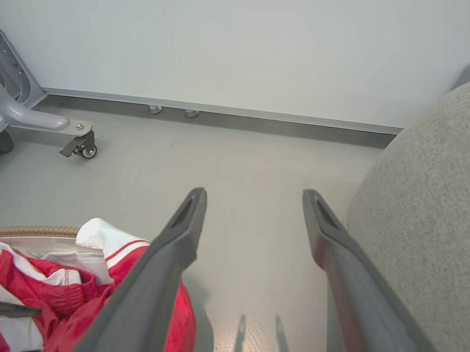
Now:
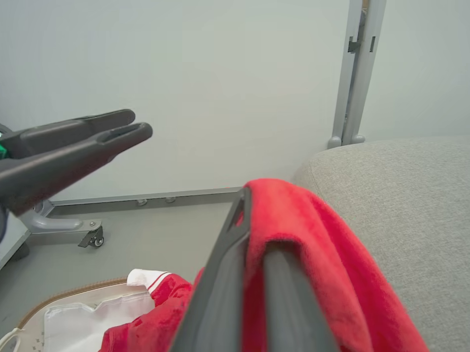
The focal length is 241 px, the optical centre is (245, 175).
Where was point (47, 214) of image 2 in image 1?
[35, 104]
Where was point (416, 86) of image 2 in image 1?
out of view
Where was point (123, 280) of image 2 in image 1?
[73, 235]
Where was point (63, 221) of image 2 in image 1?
[45, 117]
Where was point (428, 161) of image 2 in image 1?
out of view
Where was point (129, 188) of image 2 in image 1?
[135, 87]
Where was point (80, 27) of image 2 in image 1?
out of view
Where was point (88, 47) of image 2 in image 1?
out of view
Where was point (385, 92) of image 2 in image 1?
out of view
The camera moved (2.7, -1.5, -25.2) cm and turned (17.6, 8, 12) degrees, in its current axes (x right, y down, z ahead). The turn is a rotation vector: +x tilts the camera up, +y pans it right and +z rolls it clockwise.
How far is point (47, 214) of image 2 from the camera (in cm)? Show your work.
In image 1: (35, 104)
Lens distortion: too large to triangulate
Depth by eye ≈ 82.8 cm
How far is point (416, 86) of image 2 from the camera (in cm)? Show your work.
In image 1: out of view, so can't triangulate
Depth by eye ≈ 65.2 cm
